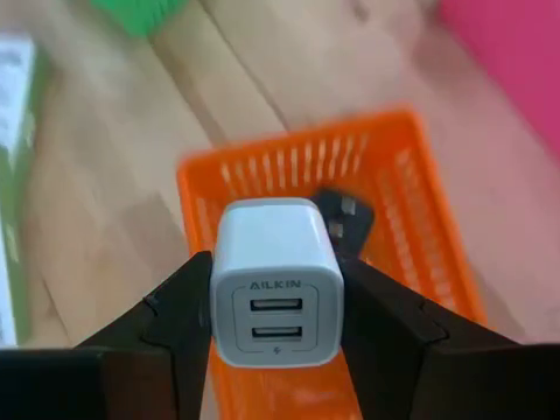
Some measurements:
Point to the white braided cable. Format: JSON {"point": null}
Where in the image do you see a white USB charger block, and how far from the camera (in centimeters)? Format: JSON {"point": [278, 281], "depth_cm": 8.7}
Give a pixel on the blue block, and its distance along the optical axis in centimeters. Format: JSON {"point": null, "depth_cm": null}
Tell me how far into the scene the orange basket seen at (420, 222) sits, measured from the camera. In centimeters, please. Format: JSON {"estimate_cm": 18.0}
